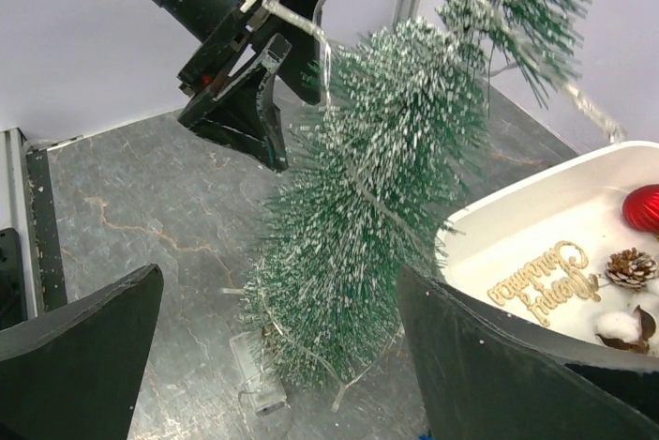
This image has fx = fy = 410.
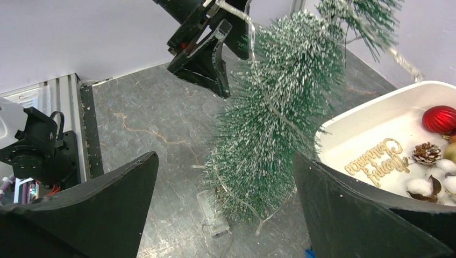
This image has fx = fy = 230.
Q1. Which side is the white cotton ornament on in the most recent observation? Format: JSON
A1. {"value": "right"}

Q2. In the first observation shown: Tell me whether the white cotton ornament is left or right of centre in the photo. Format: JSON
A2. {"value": "right"}

